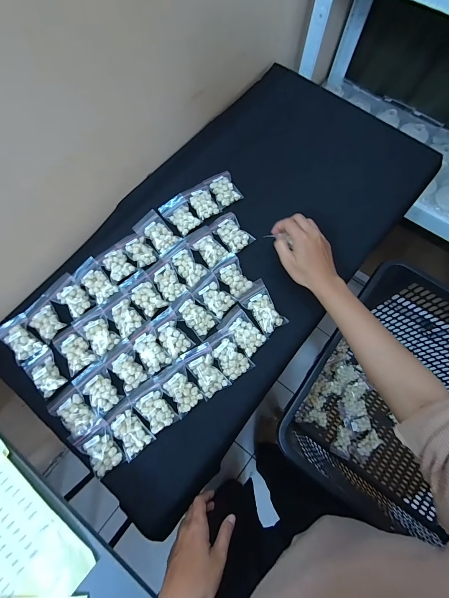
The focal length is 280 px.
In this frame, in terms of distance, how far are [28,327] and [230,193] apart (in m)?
0.396

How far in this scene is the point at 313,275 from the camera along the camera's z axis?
39.1cm

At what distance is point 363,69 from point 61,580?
1.340m

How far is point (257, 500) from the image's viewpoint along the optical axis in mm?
1017

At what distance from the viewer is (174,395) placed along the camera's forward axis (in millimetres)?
394

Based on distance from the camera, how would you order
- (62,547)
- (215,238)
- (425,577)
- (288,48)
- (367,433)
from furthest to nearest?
(367,433) > (288,48) > (215,238) > (62,547) > (425,577)

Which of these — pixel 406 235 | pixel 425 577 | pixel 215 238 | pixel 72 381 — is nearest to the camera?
pixel 425 577

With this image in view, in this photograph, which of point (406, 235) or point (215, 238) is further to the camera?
point (406, 235)

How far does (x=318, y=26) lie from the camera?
0.576m

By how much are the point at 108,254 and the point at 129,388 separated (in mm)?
221

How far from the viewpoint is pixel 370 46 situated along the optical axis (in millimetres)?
836

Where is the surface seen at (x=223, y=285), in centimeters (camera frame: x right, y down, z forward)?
(-0.1, -2.3, 45.0)

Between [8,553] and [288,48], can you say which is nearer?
[8,553]

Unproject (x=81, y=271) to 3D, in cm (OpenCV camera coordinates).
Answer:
(-23.8, -4.6, 46.1)

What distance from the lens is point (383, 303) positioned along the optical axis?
2.122 feet

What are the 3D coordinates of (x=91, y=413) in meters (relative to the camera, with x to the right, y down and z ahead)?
(-0.189, 0.163, 0.395)

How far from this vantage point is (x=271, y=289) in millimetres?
441

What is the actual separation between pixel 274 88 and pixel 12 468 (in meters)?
0.794

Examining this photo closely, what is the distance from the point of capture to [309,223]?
0.412 m

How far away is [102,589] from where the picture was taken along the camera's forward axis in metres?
0.291

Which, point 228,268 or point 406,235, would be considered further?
point 406,235

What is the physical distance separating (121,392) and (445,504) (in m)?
0.388

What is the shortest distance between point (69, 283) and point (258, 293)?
308 mm
